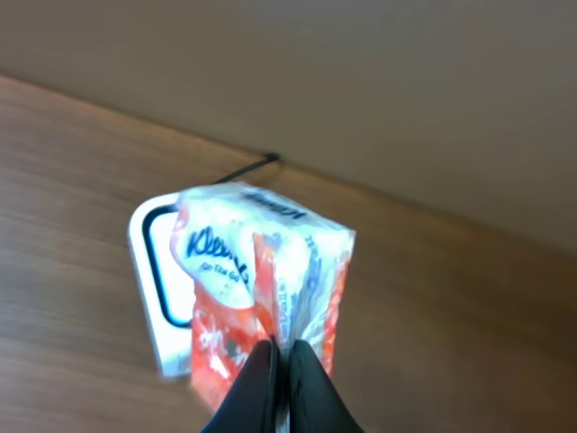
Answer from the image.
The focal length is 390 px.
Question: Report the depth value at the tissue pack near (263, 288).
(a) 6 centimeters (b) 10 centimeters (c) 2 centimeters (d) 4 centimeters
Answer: (b) 10 centimeters

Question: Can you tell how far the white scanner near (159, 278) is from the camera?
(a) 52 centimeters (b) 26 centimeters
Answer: (b) 26 centimeters

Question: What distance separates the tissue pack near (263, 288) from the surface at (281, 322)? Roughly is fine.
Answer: 1 centimeter

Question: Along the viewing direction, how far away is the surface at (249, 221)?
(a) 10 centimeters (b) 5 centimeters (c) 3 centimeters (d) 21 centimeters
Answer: (a) 10 centimeters

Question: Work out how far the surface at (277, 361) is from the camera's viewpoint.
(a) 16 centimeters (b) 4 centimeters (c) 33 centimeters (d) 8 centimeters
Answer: (d) 8 centimeters

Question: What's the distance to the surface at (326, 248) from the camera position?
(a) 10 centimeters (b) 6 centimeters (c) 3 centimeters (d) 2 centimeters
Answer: (a) 10 centimeters

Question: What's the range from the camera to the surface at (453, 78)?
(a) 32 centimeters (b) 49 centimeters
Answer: (a) 32 centimeters

